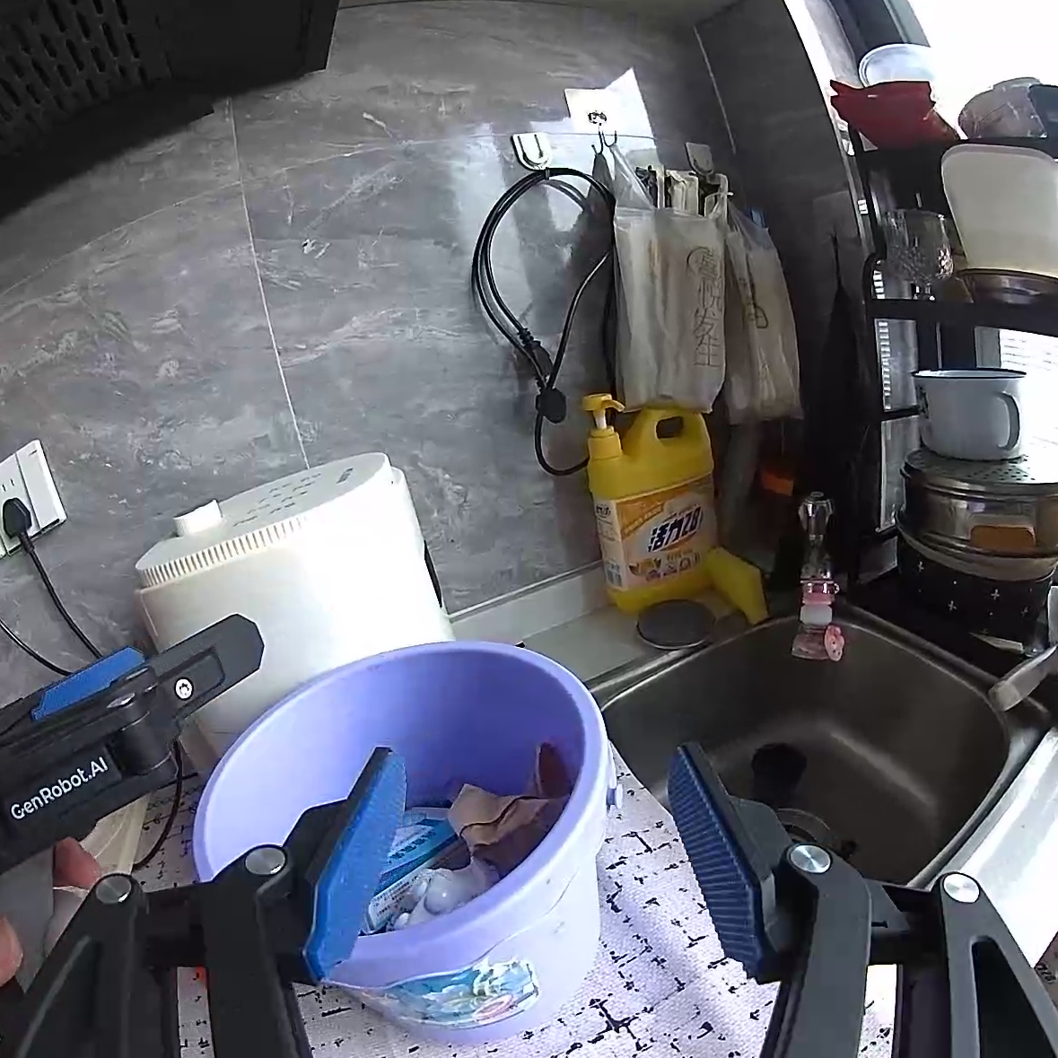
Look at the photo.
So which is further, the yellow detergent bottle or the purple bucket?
The yellow detergent bottle

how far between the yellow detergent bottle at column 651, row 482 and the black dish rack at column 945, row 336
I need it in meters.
0.439 m

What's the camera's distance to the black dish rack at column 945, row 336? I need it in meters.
0.470 m

